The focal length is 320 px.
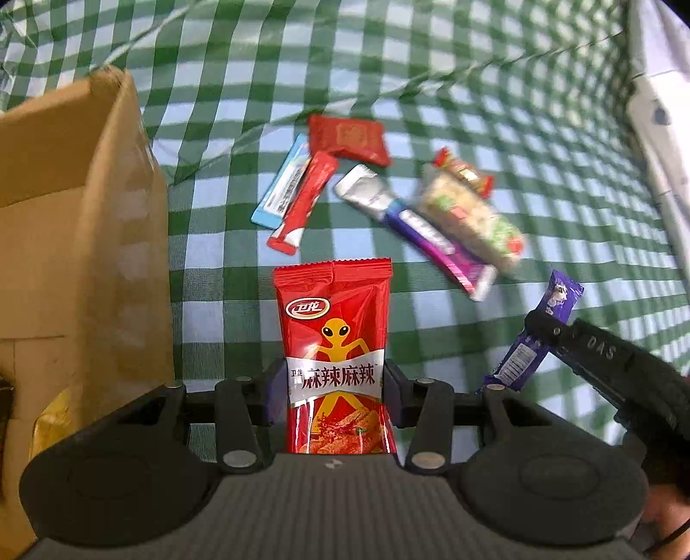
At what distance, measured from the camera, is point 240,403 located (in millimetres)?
83

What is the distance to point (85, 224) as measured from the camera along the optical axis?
0.10 meters

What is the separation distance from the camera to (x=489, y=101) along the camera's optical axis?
0.37 metres

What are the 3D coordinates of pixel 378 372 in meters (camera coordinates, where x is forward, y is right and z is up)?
(0.143, 0.020, -0.039)

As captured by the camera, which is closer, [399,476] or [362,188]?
[399,476]

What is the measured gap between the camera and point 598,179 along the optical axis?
0.38 meters

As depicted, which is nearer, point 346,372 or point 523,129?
point 346,372

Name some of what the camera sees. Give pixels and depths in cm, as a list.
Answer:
- red spicy-strip packet (334,340): 14.8 cm
- cardboard box (86,259): 9.8 cm
- checked cloth (431,65): 31.7 cm
- red sachet (347,139): 28.3 cm

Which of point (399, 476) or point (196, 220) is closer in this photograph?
point (399, 476)

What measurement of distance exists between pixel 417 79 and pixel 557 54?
33.0 cm

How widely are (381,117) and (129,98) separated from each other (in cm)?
25.8

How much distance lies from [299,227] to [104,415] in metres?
0.20

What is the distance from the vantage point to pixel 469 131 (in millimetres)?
335

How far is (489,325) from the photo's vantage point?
253 millimetres

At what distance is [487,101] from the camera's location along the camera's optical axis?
368 mm

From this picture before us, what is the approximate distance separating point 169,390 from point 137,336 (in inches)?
3.13

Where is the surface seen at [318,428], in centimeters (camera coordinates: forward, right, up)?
(13.8, -0.8, -6.5)

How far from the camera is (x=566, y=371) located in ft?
0.83
